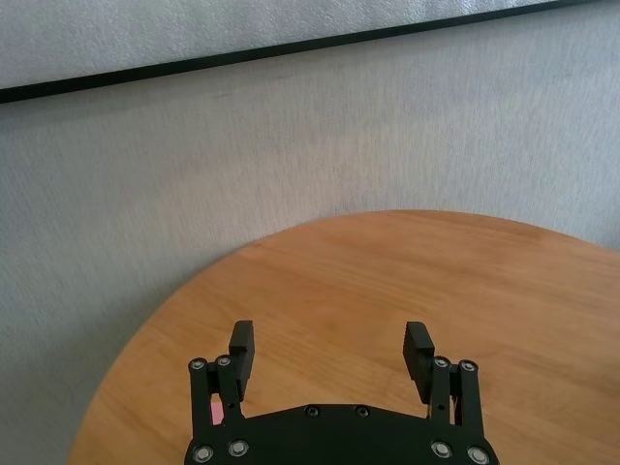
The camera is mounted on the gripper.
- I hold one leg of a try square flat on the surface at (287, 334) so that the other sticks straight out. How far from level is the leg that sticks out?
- 90°
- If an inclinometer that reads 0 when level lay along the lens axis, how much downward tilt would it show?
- 31°
